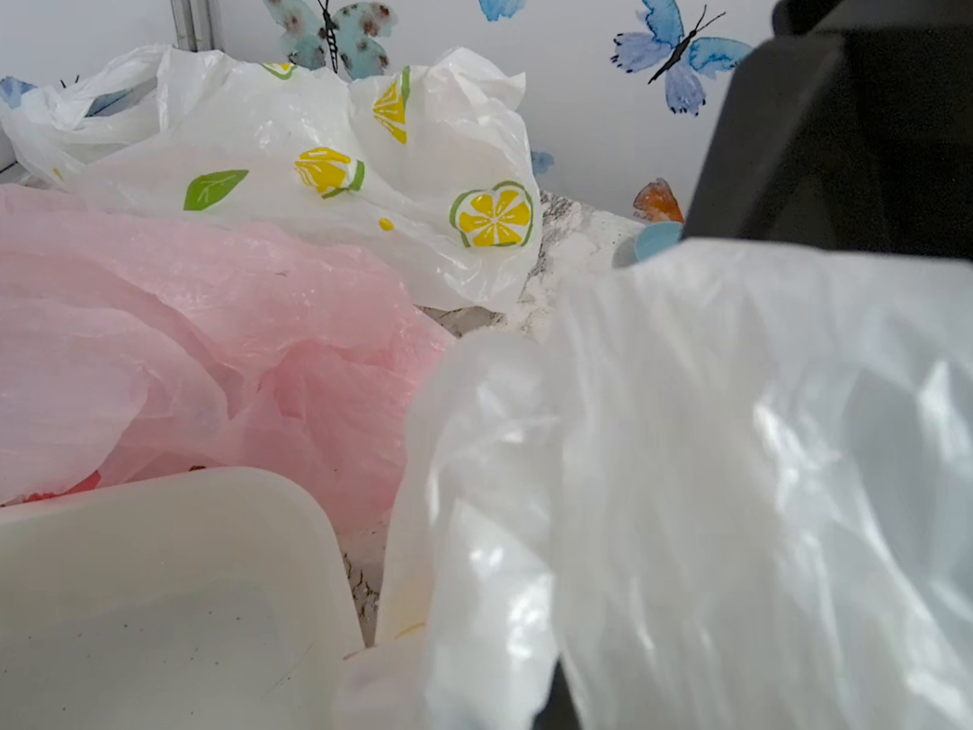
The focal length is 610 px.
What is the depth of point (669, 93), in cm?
63.0
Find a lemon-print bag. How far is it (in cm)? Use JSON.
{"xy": [386, 162], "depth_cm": 47.7}
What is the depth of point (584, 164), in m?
0.70
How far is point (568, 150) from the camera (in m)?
0.69
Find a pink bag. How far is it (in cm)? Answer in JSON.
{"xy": [92, 345], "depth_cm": 23.6}
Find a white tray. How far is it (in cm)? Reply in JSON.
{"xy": [67, 668], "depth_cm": 27.9}
